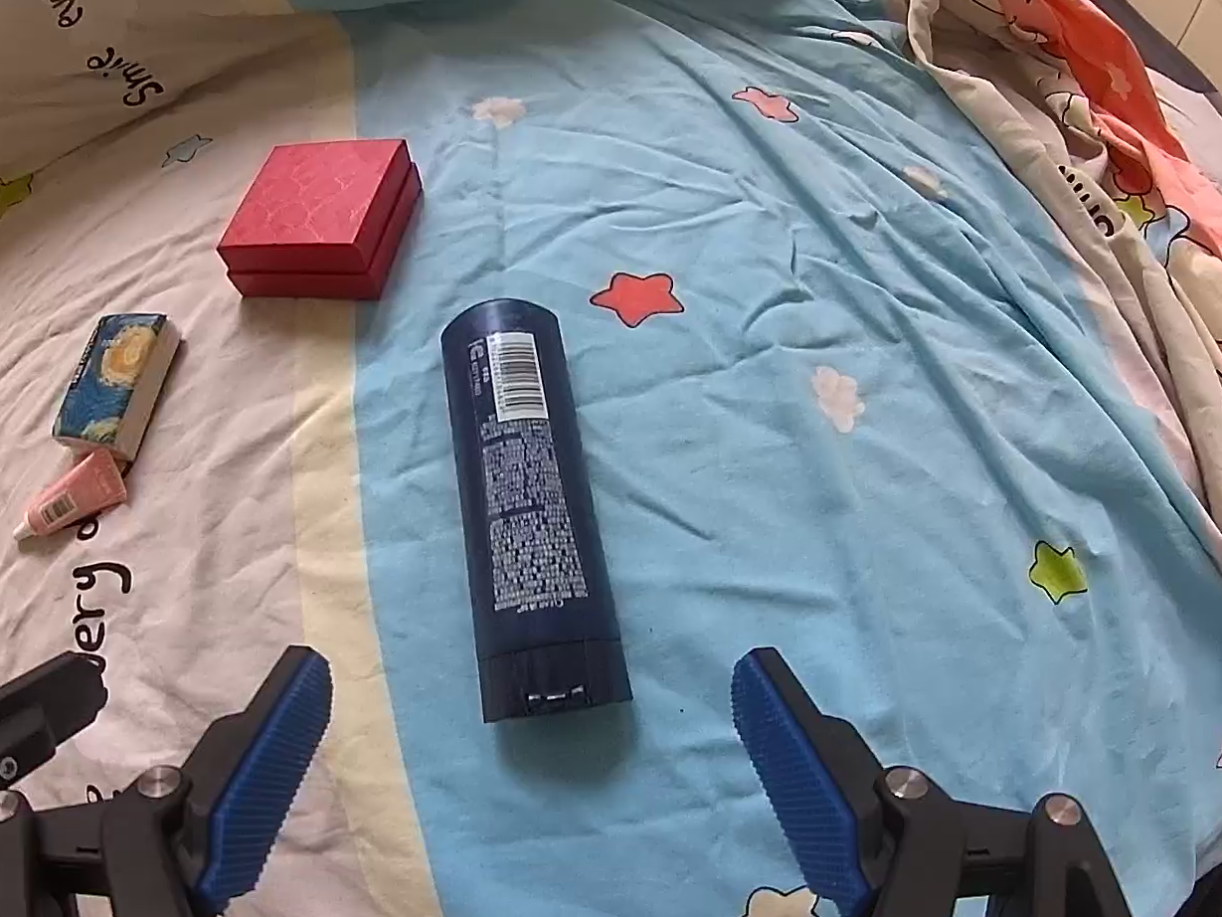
estimated depth of the dark blue bottle at 528,503 (metres) = 0.175
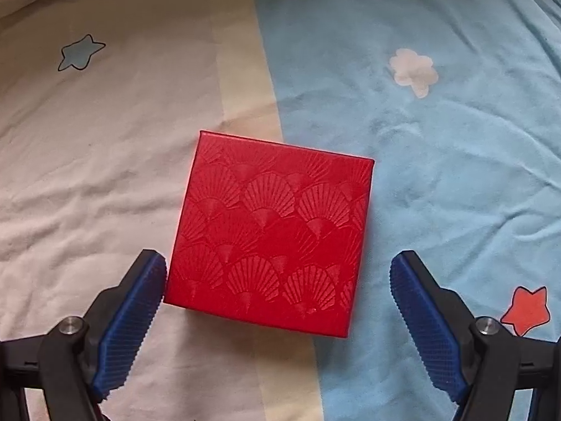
estimated depth of the closed red box at 269,230 (metres) = 0.116
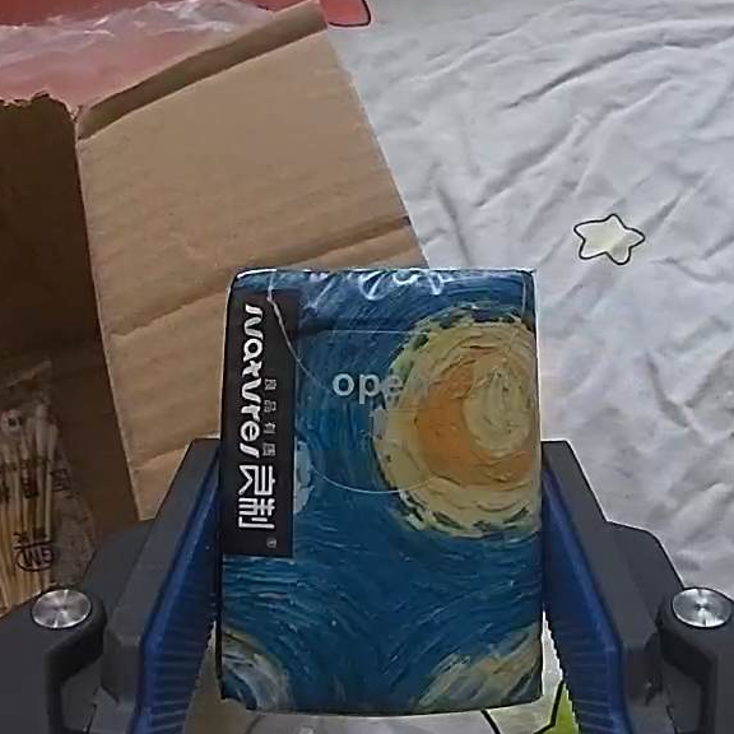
estimated depth of the bed sheet at 663,179 (metres) = 0.379
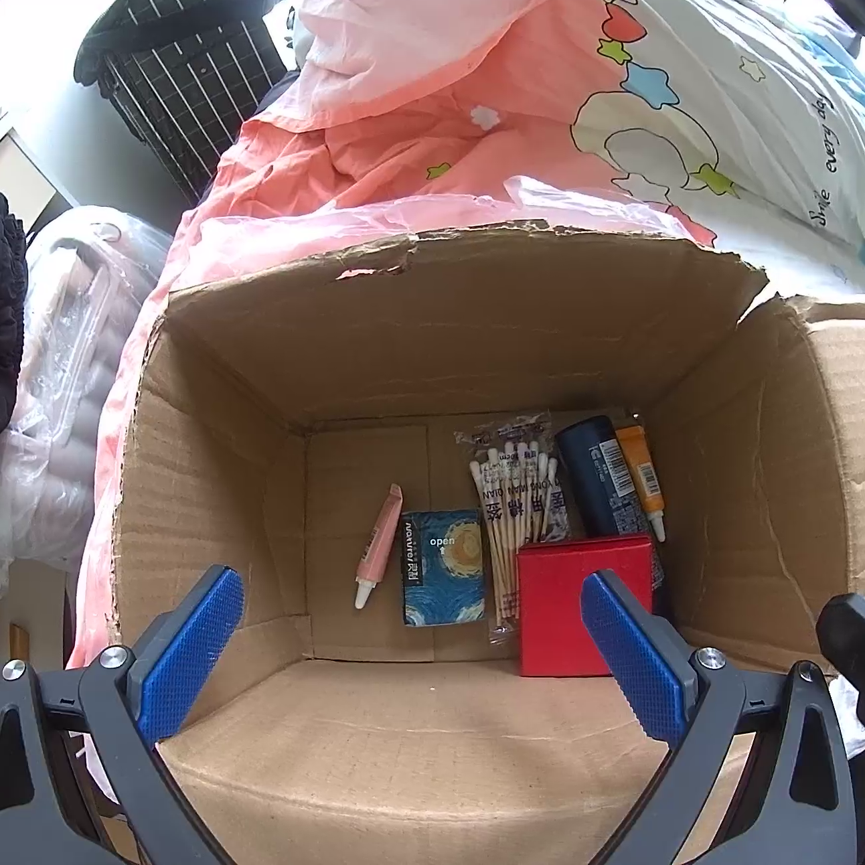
estimated depth of the orange tube at 645,478 (metres) = 0.225
